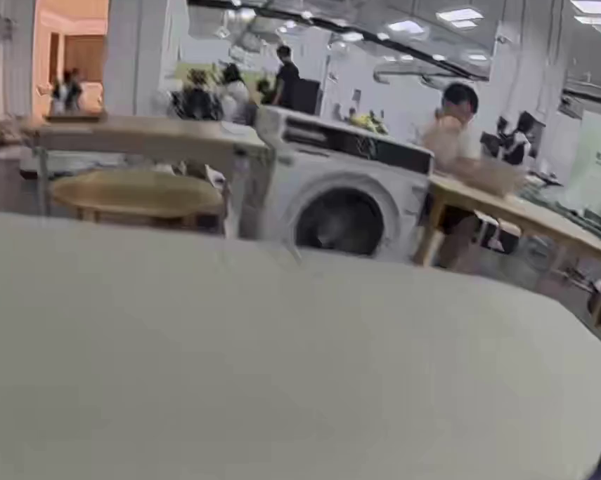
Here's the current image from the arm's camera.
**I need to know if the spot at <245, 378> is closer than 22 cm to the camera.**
no

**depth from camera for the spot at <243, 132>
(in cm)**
around 154.4 cm

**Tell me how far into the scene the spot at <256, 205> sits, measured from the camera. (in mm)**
around 1517 mm

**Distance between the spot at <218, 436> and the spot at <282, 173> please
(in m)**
around 1.094 m

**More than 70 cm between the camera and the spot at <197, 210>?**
yes

